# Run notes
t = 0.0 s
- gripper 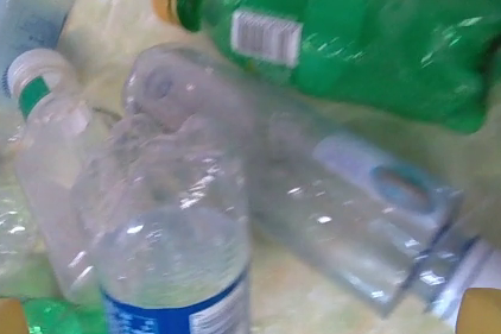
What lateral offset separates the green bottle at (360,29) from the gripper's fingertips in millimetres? right 44 millimetres
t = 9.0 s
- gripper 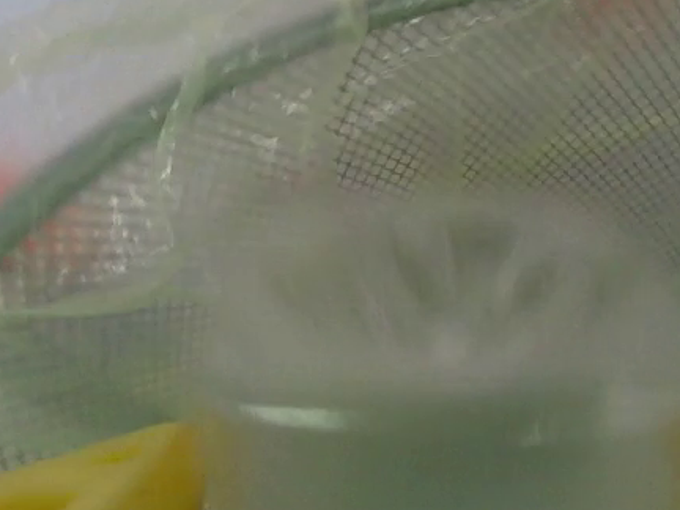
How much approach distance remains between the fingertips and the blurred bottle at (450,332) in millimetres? about 37 millimetres
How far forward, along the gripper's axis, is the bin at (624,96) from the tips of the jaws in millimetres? about 76 millimetres
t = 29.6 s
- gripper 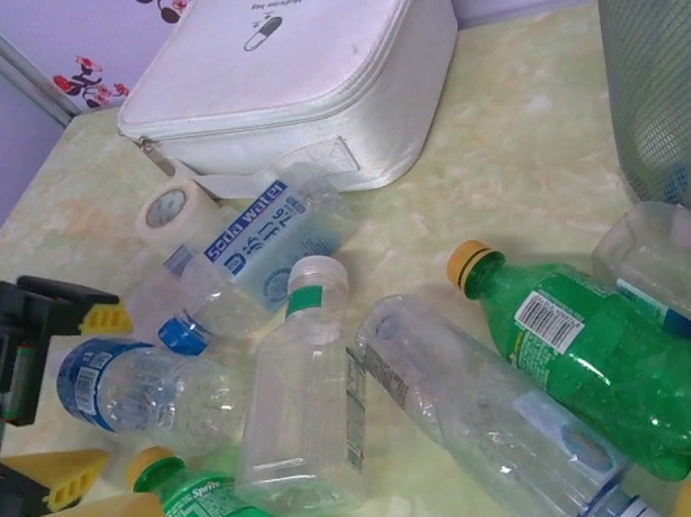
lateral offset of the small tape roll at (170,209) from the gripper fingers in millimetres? left 209 millimetres
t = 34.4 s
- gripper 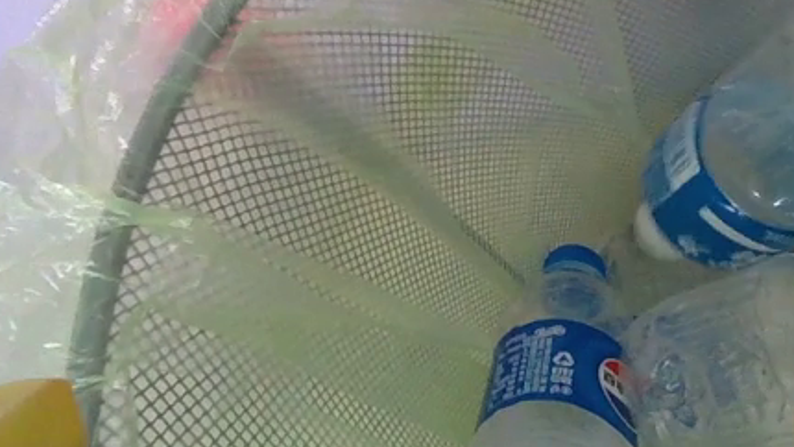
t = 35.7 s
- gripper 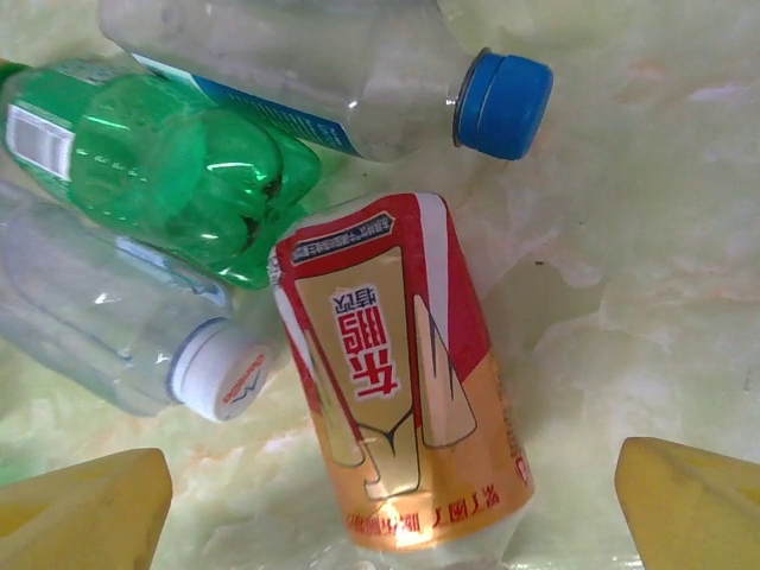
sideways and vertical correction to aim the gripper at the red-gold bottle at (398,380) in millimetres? right 2 millimetres, then up 1 millimetre
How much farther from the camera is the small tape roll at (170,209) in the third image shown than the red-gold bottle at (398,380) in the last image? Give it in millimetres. 322 millimetres
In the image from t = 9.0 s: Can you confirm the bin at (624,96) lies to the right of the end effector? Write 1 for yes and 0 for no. 1
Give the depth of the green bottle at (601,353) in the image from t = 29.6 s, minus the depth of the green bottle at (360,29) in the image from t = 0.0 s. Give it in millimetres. 58 millimetres
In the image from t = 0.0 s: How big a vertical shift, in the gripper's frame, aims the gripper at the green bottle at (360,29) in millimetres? up 37 millimetres
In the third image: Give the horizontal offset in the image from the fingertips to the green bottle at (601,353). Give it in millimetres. right 84 millimetres
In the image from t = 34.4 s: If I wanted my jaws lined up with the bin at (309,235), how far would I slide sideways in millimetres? left 35 millimetres
